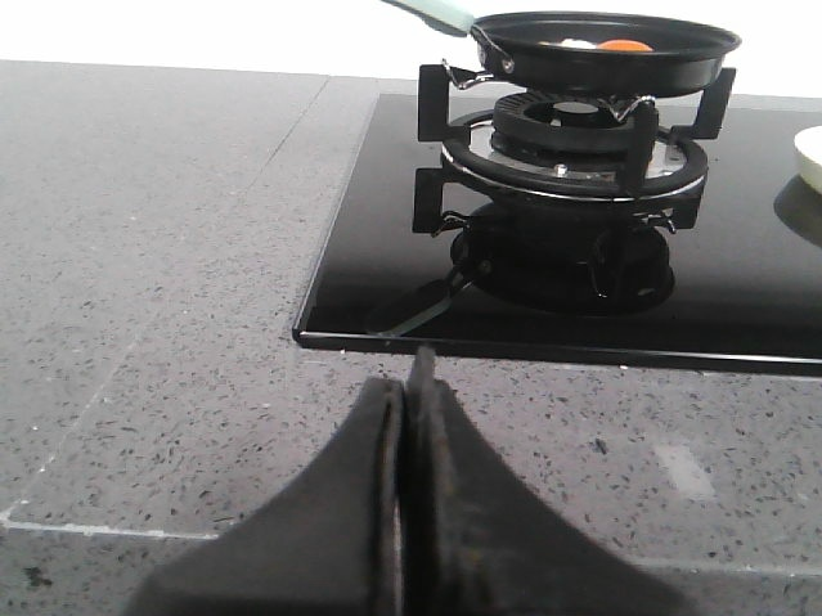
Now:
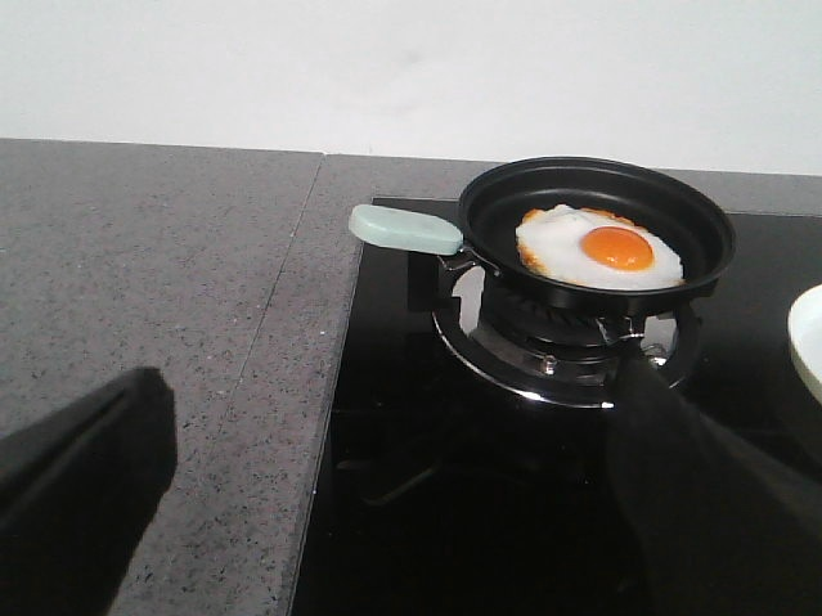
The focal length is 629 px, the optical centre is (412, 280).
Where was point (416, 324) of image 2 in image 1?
[424, 158]
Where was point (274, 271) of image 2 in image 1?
[284, 134]
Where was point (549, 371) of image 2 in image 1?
[561, 175]
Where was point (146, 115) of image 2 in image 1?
[158, 36]
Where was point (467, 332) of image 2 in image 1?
[478, 155]
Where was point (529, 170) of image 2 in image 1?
[535, 22]
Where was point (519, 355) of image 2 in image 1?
[530, 168]
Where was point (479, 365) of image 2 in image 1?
[491, 177]
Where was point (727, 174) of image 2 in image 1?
hidden
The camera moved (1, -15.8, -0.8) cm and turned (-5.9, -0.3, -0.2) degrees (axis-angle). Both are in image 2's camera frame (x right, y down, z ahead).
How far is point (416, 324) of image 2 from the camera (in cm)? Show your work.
Match in image 1: (424, 158)
Lens distortion: small
With the camera's turn undone = (424, 158) rotated by (5.9, 0.3, 0.2) degrees = (428, 89)
Parallax in y = 89 - 324 = -235 px
Pixels from centre = 89 - 280 = -191 px
Depth = (focal length * move down - pixels from centre * move ahead) / parallax = (629 * (-15.8) - (-191) * (-0.8)) / (-235) = (-9938.2 - 152.8) / (-235) = -10091 / (-235) = 42.9 cm
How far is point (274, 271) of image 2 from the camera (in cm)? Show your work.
Match in image 1: (284, 134)
Lens distortion: small
With the camera's turn undone = (284, 134) rotated by (5.9, 0.3, 0.2) degrees = (284, 64)
Parallax in y = 64 - 271 = -207 px
Pixels from centre = 64 - 280 = -216 px
Depth = (focal length * move down - pixels from centre * move ahead) / parallax = (629 * (-15.8) - (-216) * (-0.8)) / (-207) = (-9938.2 - 172.8) / (-207) = -10111 / (-207) = 48.8 cm
